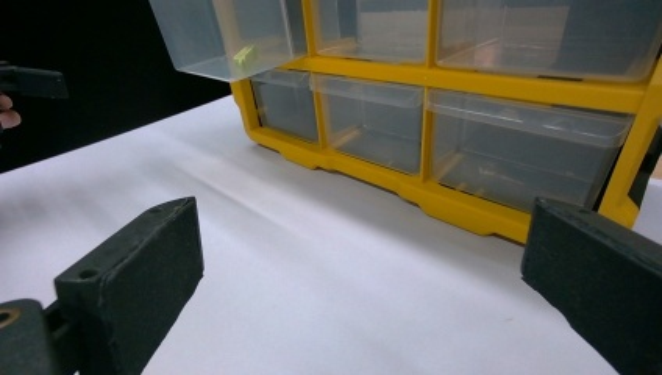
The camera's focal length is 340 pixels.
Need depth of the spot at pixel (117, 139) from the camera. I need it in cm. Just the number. 54.3
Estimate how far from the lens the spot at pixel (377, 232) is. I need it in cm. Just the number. 27.9
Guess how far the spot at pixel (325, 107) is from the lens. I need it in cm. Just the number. 33.7
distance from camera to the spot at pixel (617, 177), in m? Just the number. 0.183
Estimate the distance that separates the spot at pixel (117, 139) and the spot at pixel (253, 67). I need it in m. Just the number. 0.380
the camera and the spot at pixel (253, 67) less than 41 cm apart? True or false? True.
